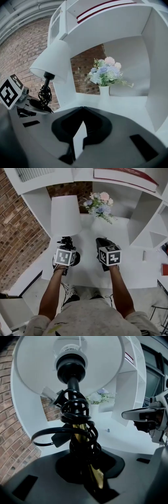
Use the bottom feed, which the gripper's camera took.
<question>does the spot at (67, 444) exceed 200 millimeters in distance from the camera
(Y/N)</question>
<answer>Y</answer>
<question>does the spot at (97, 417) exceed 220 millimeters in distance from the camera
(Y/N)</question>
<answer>Y</answer>
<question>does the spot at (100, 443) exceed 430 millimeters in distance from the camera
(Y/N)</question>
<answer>N</answer>
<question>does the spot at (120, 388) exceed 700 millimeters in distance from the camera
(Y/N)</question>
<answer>N</answer>
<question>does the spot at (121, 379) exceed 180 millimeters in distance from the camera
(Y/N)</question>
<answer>Y</answer>
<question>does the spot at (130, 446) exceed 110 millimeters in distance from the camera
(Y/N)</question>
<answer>Y</answer>
